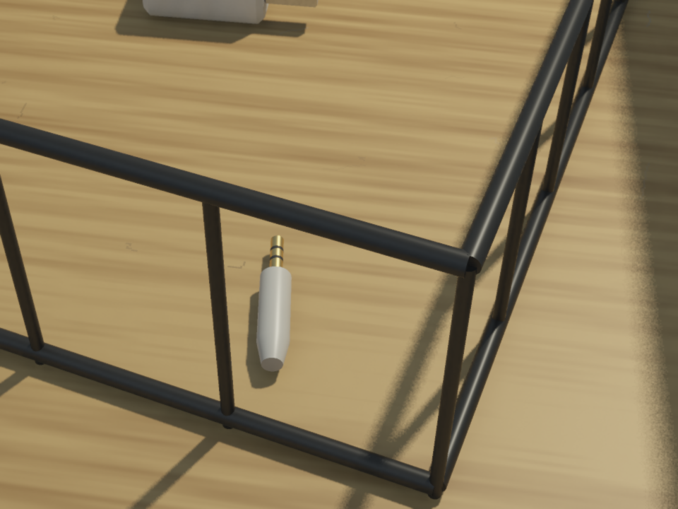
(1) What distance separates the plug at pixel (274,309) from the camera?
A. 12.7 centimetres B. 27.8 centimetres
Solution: B
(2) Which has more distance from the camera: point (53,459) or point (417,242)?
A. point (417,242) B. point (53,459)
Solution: B
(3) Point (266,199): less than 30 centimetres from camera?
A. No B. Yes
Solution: B
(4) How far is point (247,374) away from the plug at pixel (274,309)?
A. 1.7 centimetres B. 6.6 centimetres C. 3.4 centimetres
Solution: A
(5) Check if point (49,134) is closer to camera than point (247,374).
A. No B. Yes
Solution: B
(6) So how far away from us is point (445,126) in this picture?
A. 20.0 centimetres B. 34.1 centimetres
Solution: B
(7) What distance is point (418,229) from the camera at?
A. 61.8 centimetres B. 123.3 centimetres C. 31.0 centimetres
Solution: C
